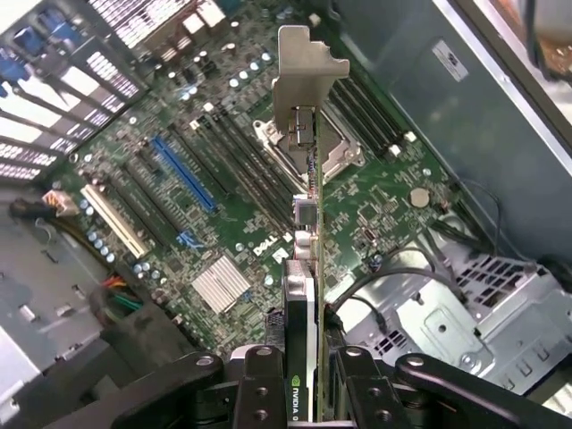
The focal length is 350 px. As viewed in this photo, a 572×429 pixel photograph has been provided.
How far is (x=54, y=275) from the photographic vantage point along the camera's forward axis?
0.28m

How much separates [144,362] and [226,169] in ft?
0.61

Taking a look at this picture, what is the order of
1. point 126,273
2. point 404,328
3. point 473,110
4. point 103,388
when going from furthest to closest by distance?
point 126,273 → point 404,328 → point 473,110 → point 103,388

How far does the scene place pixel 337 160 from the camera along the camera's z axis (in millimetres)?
353

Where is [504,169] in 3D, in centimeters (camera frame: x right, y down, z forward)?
(17.4, -3.9, 27.7)

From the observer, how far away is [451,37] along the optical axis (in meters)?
0.23

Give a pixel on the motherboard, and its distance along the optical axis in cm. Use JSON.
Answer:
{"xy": [375, 206], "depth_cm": 35.9}

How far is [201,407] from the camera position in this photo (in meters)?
0.09

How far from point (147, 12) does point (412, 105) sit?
0.945ft

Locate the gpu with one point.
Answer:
(313, 268)

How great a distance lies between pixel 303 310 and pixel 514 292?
0.775 ft

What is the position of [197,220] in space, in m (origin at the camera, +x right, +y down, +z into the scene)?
(-0.089, 0.002, 0.354)

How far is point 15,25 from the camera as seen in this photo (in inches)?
8.07

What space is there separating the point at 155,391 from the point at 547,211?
29.8 centimetres

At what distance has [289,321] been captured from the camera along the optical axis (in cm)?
13.3

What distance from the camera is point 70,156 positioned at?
0.35 meters

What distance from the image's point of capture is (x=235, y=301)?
1.151 feet

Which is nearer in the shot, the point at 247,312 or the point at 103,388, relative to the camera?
the point at 103,388
